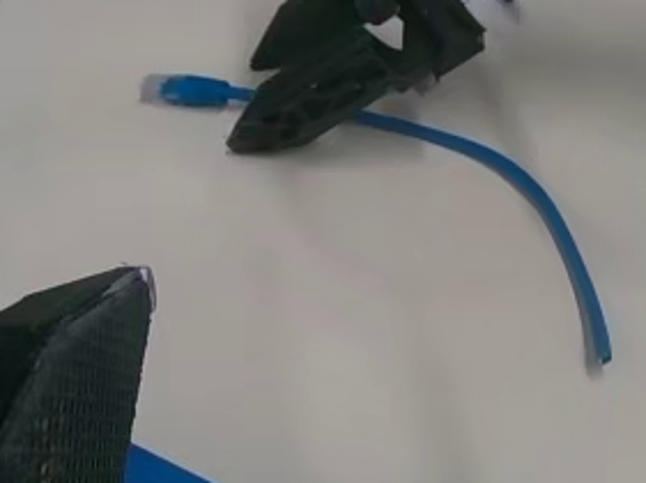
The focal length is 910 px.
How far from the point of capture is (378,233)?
1.066 feet

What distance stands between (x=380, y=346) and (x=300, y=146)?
0.104 metres

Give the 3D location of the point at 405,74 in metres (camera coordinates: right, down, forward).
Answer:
(0.031, -0.062, 0.334)

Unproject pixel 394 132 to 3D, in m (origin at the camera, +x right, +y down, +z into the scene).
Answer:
(0.029, -0.045, 0.369)

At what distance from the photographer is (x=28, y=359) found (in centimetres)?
7.5

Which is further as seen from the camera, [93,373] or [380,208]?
[380,208]

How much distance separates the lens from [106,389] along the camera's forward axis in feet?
0.295

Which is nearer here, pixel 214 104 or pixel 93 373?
pixel 93 373

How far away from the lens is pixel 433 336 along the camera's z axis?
0.292m

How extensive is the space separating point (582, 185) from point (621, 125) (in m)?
0.041

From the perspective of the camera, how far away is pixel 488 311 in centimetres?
29.6

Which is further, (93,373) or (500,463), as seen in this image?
(500,463)

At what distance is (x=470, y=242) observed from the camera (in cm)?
31.8

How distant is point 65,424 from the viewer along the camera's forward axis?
0.258ft

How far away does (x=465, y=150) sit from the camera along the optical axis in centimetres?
35.3

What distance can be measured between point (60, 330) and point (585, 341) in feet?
0.756

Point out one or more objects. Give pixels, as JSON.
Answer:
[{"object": "cable", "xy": [541, 198]}]

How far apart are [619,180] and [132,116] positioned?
0.205 metres
